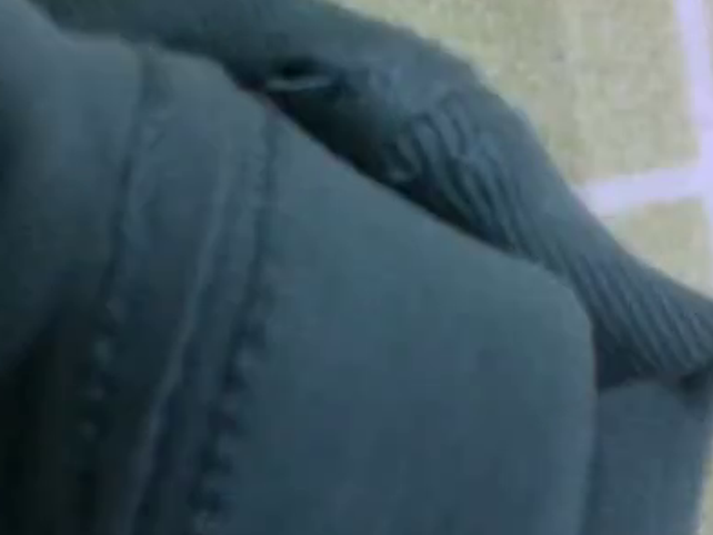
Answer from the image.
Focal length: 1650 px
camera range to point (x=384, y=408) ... 0.113 m.
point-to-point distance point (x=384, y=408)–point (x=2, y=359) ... 0.026 m.
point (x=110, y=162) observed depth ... 0.111 m.
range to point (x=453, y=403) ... 0.116 m.
